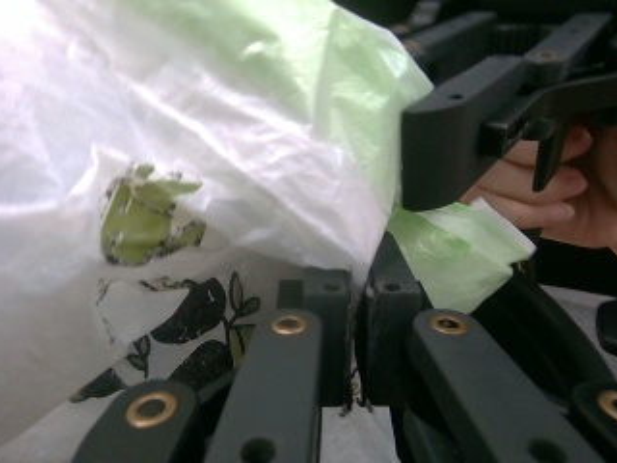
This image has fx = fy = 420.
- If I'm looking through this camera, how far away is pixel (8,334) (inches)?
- 3.2 inches
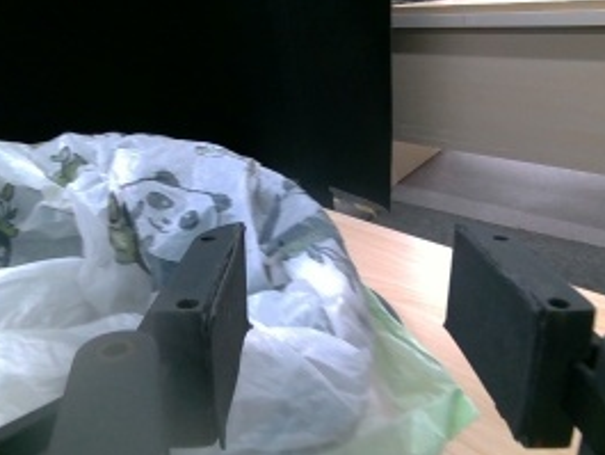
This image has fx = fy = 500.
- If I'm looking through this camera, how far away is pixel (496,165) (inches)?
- 83.9 inches
